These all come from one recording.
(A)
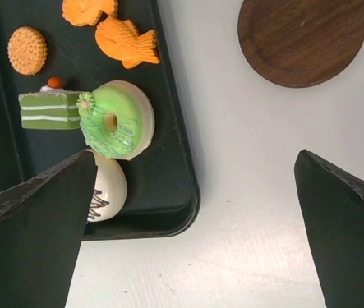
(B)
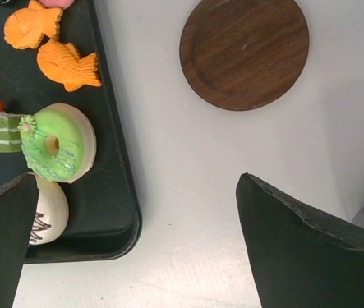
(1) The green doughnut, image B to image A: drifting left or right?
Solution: right
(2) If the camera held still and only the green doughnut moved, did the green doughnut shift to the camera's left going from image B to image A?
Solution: no
